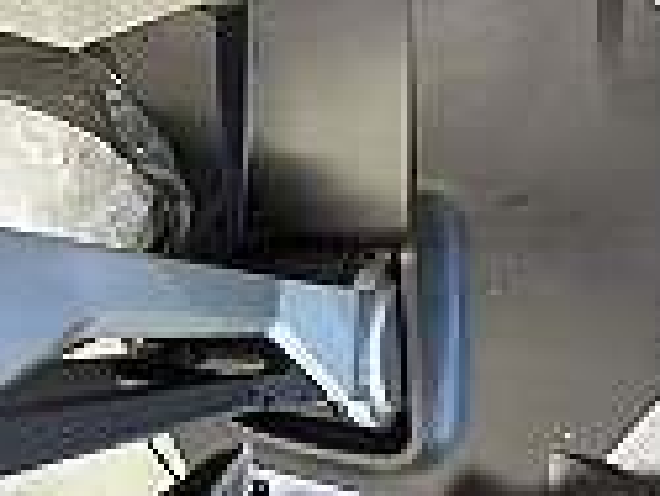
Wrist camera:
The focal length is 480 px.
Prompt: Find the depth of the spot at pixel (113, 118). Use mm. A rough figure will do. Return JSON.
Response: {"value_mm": 360}

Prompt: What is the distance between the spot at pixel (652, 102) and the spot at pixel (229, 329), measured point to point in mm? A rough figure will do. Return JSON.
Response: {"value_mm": 302}

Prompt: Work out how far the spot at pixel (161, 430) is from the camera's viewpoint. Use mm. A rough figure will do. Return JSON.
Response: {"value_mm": 222}

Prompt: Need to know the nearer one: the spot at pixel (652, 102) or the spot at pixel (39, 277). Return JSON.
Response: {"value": "spot at pixel (39, 277)"}

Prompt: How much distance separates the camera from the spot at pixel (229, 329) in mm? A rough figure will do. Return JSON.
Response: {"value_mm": 232}

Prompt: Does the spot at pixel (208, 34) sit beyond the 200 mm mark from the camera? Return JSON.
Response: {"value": true}

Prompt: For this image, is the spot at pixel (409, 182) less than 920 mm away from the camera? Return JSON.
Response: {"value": true}

